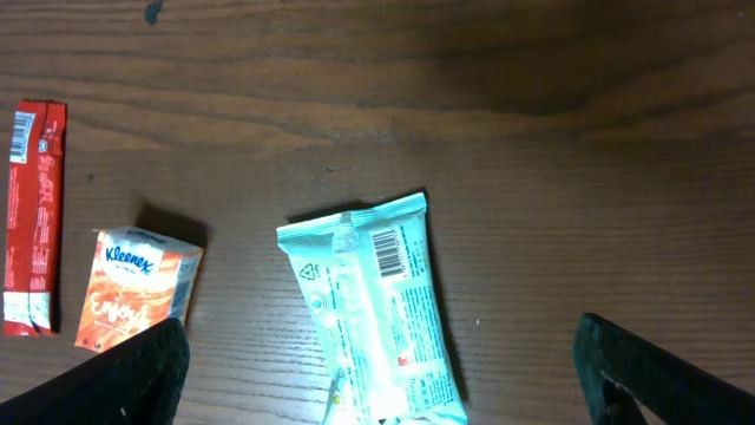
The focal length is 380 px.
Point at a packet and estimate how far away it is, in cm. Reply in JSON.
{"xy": [355, 249], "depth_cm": 20.6}
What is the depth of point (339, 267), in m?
0.20
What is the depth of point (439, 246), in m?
0.22
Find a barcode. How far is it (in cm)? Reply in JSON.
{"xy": [25, 118], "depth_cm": 24.0}
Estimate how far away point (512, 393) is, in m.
0.22
